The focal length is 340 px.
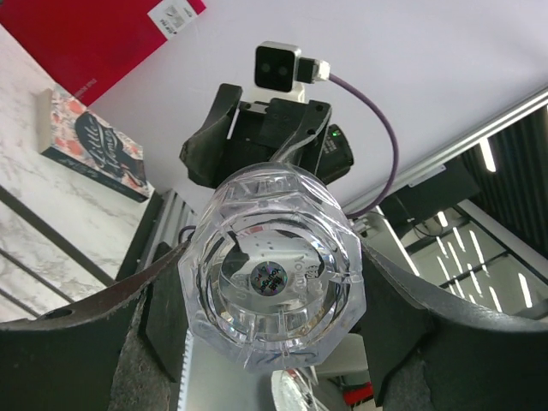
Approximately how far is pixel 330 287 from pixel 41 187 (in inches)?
18.01

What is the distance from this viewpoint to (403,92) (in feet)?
2.439

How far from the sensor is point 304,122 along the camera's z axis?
0.295 m

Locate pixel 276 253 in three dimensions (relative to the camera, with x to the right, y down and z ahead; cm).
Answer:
(-0.1, 1.6, 11.9)

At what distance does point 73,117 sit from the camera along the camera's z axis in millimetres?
529

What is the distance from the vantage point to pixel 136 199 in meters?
0.619

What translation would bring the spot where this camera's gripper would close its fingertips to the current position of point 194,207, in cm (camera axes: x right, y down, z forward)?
(-20.7, -1.7, 68.3)

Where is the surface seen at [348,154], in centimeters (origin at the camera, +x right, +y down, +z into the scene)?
(8.0, -6.0, 38.8)

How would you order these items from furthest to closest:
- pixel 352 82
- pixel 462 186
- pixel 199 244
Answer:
pixel 462 186, pixel 352 82, pixel 199 244

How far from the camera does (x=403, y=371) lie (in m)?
0.082

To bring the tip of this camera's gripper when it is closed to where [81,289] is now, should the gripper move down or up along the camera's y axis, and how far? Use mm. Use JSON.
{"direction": "down", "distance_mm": 82}

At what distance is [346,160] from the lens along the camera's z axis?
1.284 ft

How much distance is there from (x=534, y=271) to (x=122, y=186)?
12.631ft

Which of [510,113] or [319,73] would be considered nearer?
[319,73]

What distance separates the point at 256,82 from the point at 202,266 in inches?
10.64

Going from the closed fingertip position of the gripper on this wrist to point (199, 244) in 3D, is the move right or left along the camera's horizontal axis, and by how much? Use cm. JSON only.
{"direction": "left", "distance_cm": 2.6}

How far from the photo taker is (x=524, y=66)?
75.6 cm

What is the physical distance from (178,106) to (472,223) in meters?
3.875

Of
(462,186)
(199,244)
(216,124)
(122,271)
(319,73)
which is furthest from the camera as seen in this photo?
(462,186)

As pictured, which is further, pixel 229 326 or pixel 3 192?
pixel 3 192

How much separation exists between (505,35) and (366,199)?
46.5cm

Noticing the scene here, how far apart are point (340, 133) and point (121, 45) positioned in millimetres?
469

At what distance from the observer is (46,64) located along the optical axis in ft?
1.923

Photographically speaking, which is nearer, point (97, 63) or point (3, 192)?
point (3, 192)

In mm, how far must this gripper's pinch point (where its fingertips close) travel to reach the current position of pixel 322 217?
35

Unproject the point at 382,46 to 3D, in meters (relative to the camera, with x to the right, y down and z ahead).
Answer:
(0.213, -0.329, 0.685)

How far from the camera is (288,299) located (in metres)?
0.122
